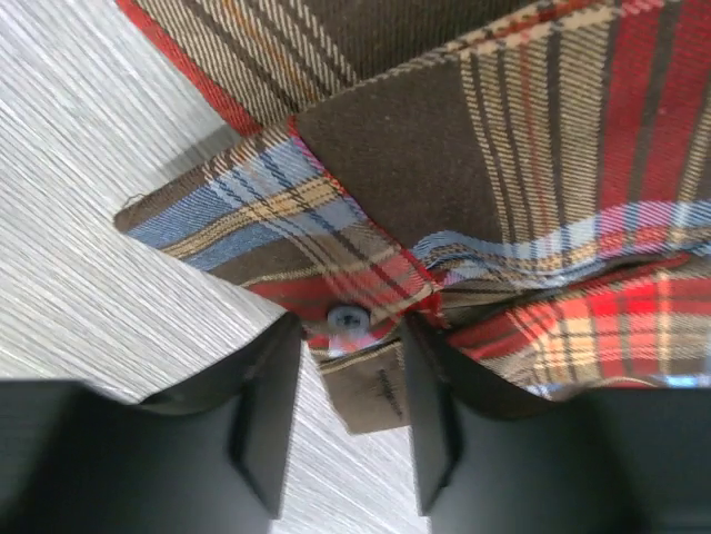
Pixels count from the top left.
What is the depth value of the buttoned sleeve cuff at (353, 334)? Tell me briefly.
Answer:
Close to 13.5 centimetres.
Estimate the distance that separates the buttoned sleeve cuff at (353, 334) and the surface at (386, 330). Tell me briefly.
Answer:
Around 1.0 centimetres, point to point.
Give the 3D distance separating the surface at (204, 391) and the surface at (446, 508). Answer in a sentence.
Answer:
They're about 4.9 centimetres apart.
I need the actual distance from the surface at (330, 160) to the surface at (308, 241), not the on-screen one. Tell me briefly.
Answer:
Close to 2.5 centimetres.
I'm trying to figure out if the surface at (167, 505) or the surface at (308, 241) is closer to the camera. Which? Answer in a sentence.
Answer:
It's the surface at (167, 505).
From where the camera stands, is the surface at (386, 330) or the surface at (446, 508) closer? Tell me briefly.
Answer:
Looks like the surface at (446, 508).
Between the surface at (167, 505) and the surface at (207, 279), what's the distance? Tell me briefly.
Answer:
Around 8.8 centimetres, point to point.
